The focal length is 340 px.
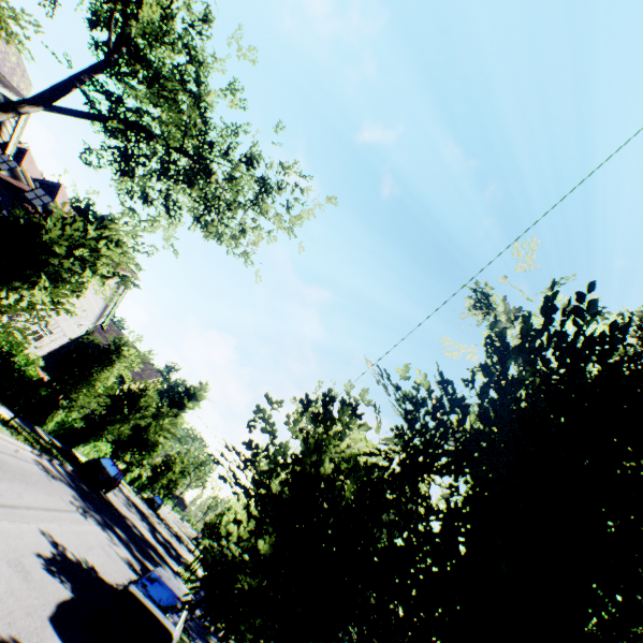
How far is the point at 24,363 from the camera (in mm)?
20270

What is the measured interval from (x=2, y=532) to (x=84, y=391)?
8964mm

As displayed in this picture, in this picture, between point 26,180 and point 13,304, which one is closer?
point 13,304

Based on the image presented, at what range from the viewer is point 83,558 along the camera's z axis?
11323 mm

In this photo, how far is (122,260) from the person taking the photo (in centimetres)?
1149

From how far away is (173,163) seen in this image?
16.5 metres

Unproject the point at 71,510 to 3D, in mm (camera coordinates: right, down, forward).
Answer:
(-10256, 7786, 14334)

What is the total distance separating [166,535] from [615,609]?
4947 cm

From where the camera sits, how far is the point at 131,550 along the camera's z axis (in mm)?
18283

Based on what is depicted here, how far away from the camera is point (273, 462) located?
240 cm

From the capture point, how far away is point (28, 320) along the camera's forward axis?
1080 centimetres

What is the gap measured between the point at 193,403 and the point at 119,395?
84.9 ft

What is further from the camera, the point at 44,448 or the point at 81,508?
the point at 44,448

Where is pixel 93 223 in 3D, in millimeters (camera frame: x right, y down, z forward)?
(-7301, -3135, 11282)

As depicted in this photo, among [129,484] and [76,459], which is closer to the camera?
[76,459]

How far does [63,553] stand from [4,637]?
5541 millimetres

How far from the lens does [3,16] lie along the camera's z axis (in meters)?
6.01

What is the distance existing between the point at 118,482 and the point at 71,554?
16.8 meters

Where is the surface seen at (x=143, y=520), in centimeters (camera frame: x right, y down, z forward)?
(-1639, 1838, 3201)

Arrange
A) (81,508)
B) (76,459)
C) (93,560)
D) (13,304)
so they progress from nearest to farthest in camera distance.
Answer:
(13,304) < (93,560) < (81,508) < (76,459)

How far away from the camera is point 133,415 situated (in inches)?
910

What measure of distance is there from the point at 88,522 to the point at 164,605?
30.3 ft

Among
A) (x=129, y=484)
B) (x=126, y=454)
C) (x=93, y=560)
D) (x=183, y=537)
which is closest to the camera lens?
(x=93, y=560)
